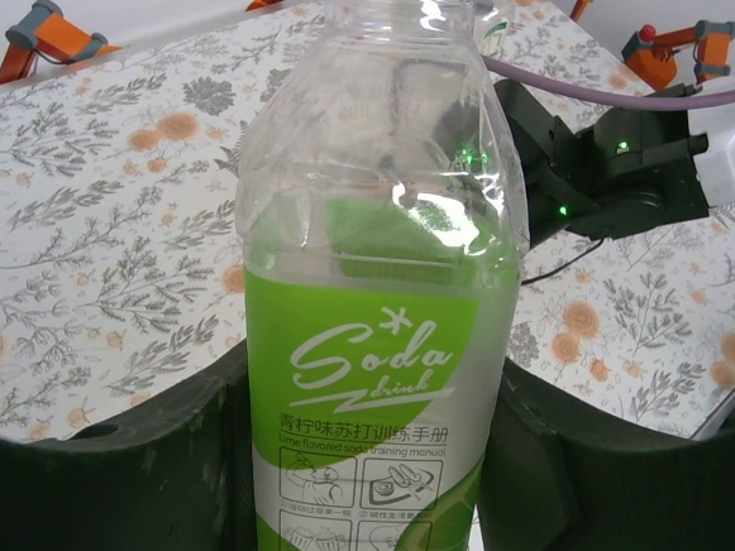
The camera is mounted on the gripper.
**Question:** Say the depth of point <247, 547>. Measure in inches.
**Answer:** 4.2 inches

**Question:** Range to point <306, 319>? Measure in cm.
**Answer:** 8.4 centimetres

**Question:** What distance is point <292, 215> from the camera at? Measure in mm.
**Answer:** 83 millimetres

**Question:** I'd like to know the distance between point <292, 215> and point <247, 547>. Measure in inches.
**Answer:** 3.0 inches

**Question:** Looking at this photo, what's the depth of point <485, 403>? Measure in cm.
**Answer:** 9.5 centimetres

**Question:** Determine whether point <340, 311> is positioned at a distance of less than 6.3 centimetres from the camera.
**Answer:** no

